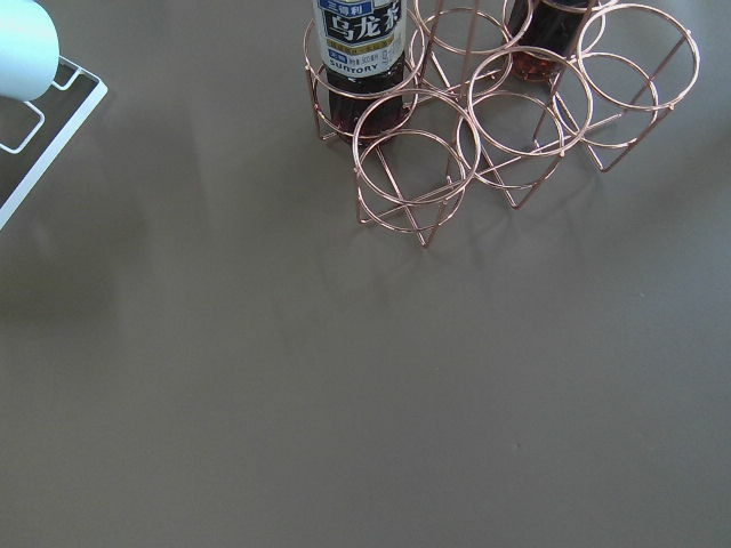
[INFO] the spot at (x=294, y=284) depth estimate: 463 mm
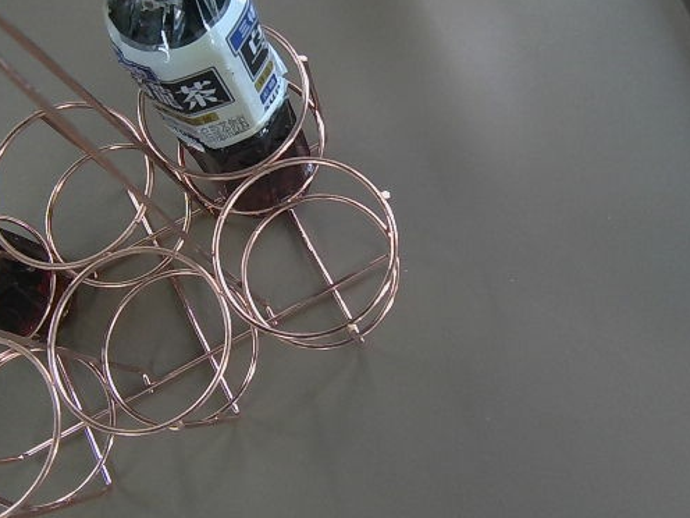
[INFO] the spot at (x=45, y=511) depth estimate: 400 mm
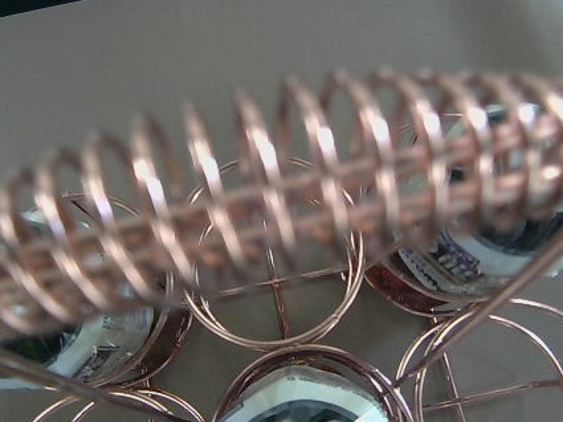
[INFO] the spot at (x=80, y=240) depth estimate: 91 mm
